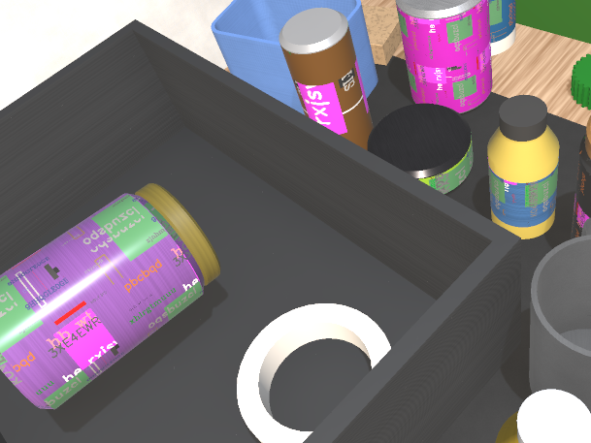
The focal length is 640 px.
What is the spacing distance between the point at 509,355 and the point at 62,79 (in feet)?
1.35

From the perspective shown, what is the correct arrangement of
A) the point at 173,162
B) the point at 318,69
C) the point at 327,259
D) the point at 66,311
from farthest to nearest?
the point at 173,162, the point at 327,259, the point at 318,69, the point at 66,311

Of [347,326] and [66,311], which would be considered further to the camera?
[347,326]

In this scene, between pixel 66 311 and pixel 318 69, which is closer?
pixel 66 311

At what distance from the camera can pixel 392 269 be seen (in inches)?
18.96

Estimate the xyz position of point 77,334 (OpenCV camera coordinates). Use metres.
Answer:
(-0.130, 0.068, 0.398)

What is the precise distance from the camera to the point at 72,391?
415 mm

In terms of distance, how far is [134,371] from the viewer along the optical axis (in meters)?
0.49

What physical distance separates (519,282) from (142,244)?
232 mm

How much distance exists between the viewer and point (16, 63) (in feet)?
2.35

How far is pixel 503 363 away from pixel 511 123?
0.16 meters

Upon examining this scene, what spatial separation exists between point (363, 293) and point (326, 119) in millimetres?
142

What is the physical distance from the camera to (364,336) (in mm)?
427

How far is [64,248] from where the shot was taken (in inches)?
16.35

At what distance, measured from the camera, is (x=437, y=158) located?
0.49 m

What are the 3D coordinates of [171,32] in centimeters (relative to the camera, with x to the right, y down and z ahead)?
(-15.8, -24.2, 83.6)

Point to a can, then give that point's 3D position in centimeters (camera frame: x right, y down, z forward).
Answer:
(327, 73), at (2.4, -11.0, 47.7)

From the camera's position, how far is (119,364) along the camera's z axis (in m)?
0.50
